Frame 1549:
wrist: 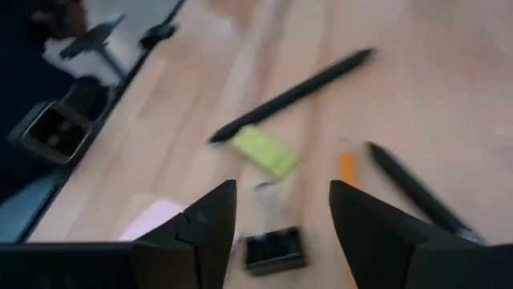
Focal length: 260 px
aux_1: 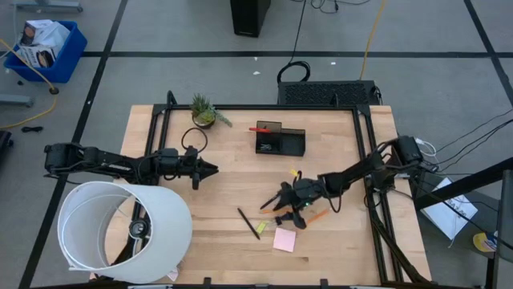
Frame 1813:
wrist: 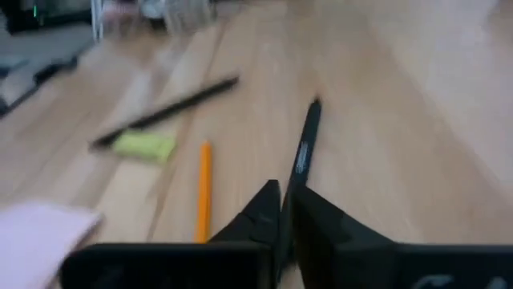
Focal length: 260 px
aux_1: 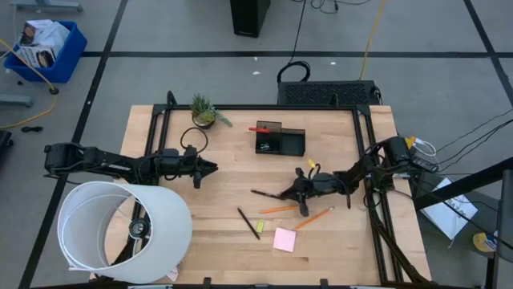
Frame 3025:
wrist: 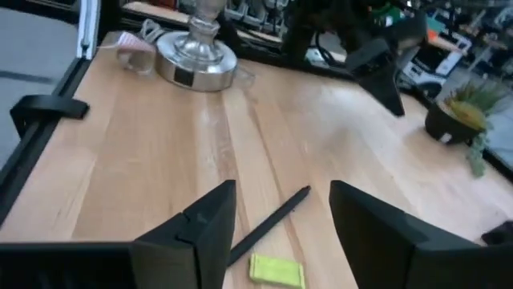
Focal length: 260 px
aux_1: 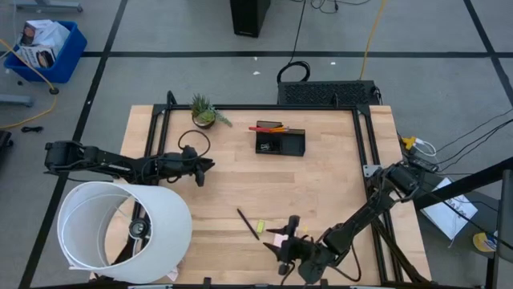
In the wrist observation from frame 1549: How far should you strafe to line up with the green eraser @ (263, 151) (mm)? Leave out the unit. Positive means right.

-7

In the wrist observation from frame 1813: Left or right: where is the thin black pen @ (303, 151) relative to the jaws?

right

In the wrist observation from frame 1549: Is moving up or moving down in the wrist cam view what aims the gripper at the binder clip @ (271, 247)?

down

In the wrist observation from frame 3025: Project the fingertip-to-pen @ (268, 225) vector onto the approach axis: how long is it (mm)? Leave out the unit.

113

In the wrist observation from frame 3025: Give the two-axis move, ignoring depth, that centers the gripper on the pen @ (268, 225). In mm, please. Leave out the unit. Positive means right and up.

[+0, -102]

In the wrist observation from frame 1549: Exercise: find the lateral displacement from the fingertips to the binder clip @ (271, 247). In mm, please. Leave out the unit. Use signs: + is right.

-3

